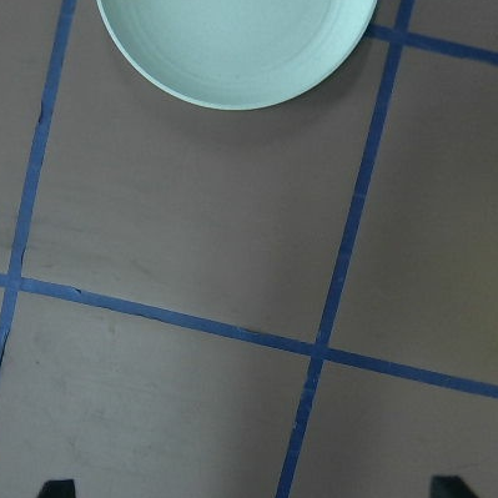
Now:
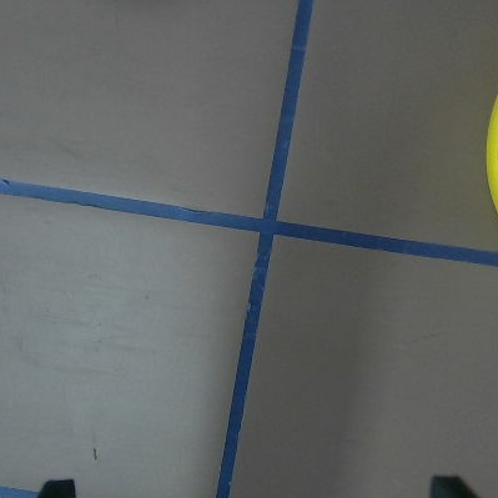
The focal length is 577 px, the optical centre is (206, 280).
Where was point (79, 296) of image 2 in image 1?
[134, 402]
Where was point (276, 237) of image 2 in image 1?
[326, 362]
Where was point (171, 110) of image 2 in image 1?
[238, 240]
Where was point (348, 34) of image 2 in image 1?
[405, 187]
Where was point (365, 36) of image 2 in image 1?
[420, 190]
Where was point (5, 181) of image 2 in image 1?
[77, 290]
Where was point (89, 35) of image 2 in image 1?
[170, 168]
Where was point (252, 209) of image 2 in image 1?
[306, 334]
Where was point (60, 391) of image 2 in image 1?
[106, 491]
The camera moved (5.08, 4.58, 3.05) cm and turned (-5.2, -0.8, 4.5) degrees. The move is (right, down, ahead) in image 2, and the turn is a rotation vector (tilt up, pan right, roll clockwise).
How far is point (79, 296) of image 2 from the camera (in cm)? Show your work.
In image 1: (134, 402)
Lens distortion: small
With the camera's turn undone = (134, 402) rotated by (5.2, 0.8, -4.5) degrees = (151, 353)
Disparity in x = 151 - 79 = 72 px
Pixels from centre = 151 - 206 = -55 px
Depth = (focal length × move right - pixels from centre × move ahead) / disparity = (577 × 5.08 - (-55) × 3.05) / 72 = (2931.16 - (-167.75)) / 72 = 3098.91 / 72 = 43.0 cm
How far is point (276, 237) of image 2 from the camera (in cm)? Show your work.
In image 1: (326, 362)
Lens distortion: small
With the camera's turn undone = (326, 362) rotated by (5.2, 0.8, -4.5) degrees = (337, 299)
Disparity in y = 299 - 237 = 62 px
Pixels from centre = 299 - 280 = 19 px
Depth = (focal length × move down - pixels from centre × move ahead) / disparity = (577 × 4.58 - 19 × 3.05) / 62 = (2642.66 - 57.95) / 62 = 2584.71 / 62 = 41.7 cm
